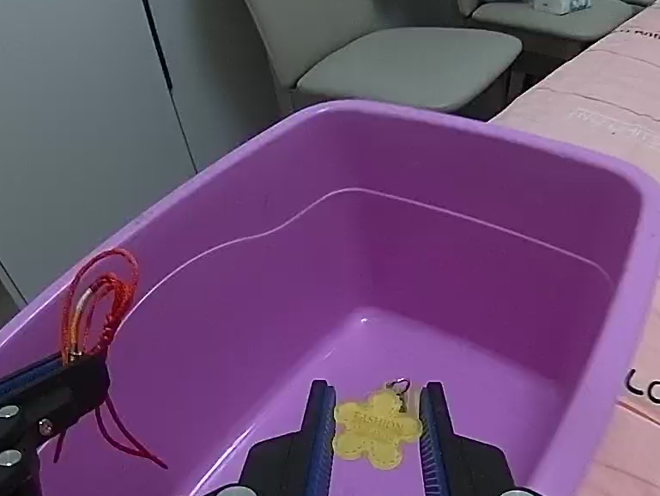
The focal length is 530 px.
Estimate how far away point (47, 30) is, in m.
0.777
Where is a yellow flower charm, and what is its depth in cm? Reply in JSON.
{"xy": [373, 425], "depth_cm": 11.4}
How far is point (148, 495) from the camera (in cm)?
31.4
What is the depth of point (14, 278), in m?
0.929
